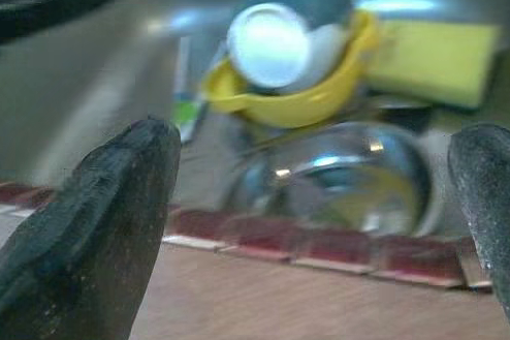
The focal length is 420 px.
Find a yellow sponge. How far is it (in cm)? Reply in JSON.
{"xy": [437, 62], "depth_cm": 30.6}
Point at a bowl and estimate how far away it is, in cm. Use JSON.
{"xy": [304, 109], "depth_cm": 29.2}
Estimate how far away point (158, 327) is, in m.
0.10
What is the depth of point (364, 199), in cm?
26.3
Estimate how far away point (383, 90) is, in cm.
31.9
